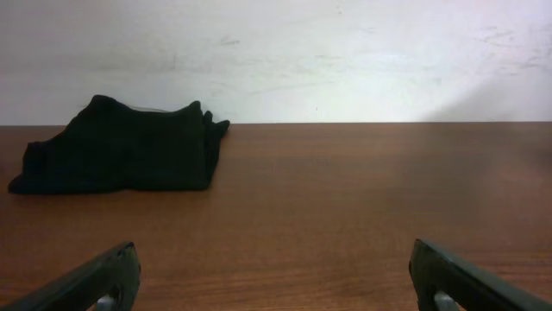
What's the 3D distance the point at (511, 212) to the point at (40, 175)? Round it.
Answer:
It's about 67 cm.
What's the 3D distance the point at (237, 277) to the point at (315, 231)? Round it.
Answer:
It's about 11 cm.
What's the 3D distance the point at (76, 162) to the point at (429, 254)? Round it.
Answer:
It's about 49 cm.
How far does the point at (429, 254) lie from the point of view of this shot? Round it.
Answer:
About 8 cm.
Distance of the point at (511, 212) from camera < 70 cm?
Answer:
yes
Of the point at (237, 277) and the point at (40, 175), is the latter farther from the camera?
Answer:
yes
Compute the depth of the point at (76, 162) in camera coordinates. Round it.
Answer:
About 42 cm from the camera.
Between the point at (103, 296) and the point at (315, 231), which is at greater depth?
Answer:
The farther one is the point at (315, 231).
